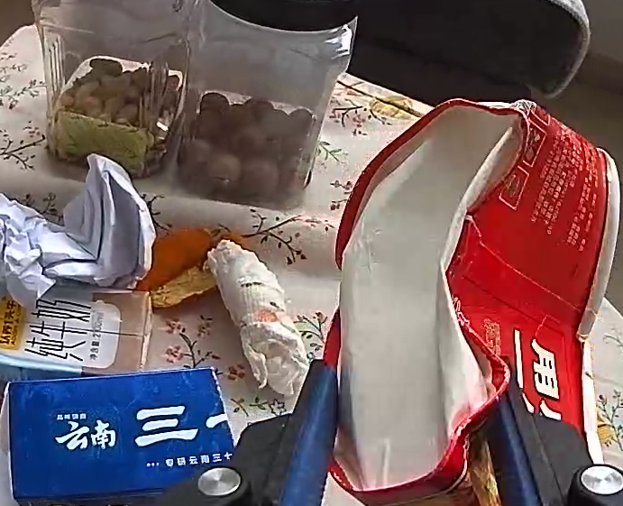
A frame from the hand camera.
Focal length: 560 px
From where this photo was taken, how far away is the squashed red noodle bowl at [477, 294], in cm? around 12.8 centimeters
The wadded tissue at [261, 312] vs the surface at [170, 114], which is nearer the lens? the wadded tissue at [261, 312]
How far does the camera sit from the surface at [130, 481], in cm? around 21.2 centimeters
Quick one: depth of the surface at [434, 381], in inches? around 4.1 inches
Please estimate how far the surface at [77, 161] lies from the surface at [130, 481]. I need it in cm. around 22.5 centimeters
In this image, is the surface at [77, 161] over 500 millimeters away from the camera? no
